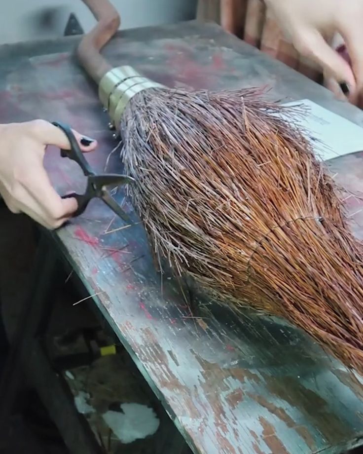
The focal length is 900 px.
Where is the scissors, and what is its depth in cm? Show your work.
Location: (92, 178)
Edges: (54, 121), (126, 221)
Size in pixels = √((126 - 54)² + (221 - 121)²) = 123 px
True size ≈ 14.8 cm
Depth = focal length · true size / size in pixels = 900 · 14.8 / 123 = 108.3 cm
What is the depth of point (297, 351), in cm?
96.8
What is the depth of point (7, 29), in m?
1.730
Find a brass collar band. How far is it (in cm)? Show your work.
Location: (122, 90)
Edges: (103, 106), (139, 73)
Size in pixels = √((139 - 103)² + (106 - 73)²) = 49 px
True size ≈ 6.7 cm
Depth = focal length · true size / size in pixels = 900 · 6.7 / 49 = 123.1 cm
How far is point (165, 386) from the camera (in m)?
0.922
